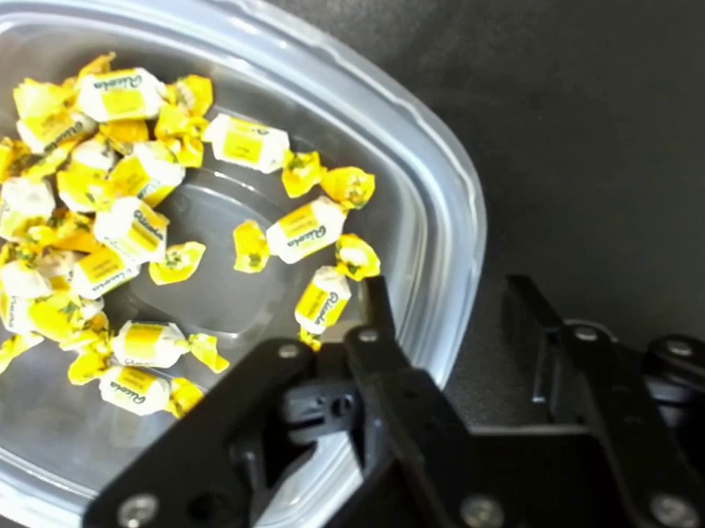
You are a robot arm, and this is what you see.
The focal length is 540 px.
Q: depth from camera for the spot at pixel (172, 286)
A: 8.0 inches.
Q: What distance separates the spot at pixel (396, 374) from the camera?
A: 4.1 inches.
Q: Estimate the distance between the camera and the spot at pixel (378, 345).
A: 4.8 inches.
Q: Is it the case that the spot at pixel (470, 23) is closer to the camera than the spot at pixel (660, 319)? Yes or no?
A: Yes.
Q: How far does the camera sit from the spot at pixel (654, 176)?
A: 7.2 inches.
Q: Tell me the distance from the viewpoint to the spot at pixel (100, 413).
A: 8.3 inches.
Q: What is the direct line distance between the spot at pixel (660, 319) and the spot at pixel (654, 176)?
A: 2.1 inches.
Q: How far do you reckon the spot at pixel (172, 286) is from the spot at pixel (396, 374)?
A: 5.0 inches.
